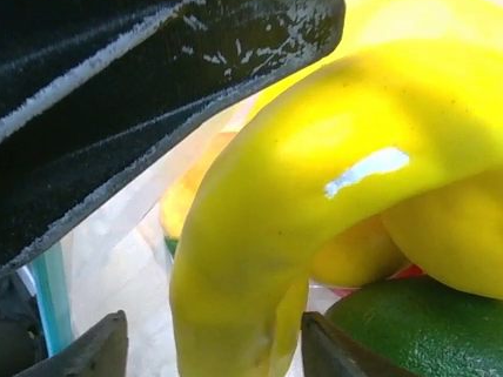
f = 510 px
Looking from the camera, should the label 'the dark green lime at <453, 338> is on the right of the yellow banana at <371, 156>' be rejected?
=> no
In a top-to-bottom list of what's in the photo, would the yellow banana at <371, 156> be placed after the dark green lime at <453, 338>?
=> no
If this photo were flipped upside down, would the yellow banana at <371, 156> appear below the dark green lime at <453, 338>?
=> yes
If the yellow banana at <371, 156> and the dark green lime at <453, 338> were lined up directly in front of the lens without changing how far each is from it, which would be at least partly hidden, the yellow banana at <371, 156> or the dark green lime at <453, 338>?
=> the dark green lime
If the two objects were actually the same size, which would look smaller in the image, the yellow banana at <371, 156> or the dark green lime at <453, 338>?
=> the dark green lime
